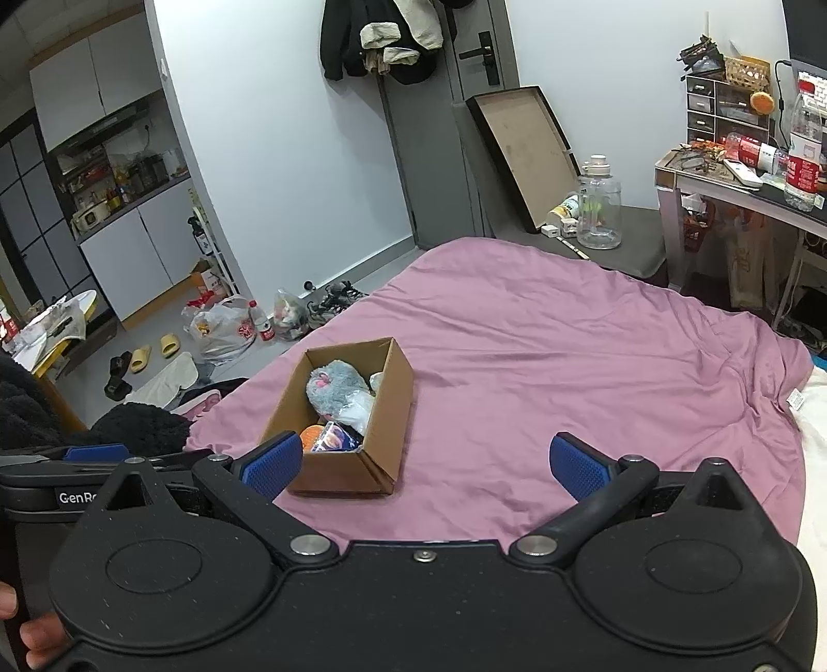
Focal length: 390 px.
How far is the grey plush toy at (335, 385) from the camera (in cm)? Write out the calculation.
True span: about 7.9 cm
Opposite edges: (311, 404), (356, 369)
Span in pixels = sqrt((356 - 311)^2 + (404 - 369)^2) = 57 px
Depth = focal length * true span / span in pixels = 390 * 7.9 / 57 = 54.1 cm
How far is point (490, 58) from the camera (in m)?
1.04
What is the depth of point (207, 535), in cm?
5.3
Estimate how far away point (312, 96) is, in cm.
132.7
